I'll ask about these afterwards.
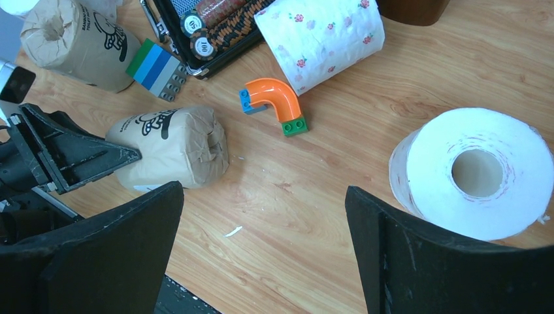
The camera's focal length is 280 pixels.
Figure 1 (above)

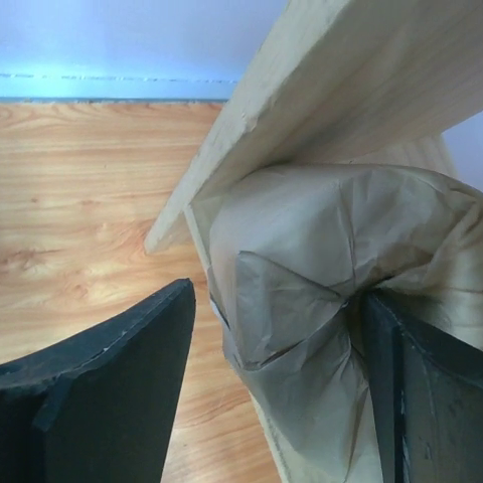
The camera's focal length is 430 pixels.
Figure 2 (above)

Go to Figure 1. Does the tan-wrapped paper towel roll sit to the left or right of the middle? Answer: Left.
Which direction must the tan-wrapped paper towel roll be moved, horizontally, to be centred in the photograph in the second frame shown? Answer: Left.
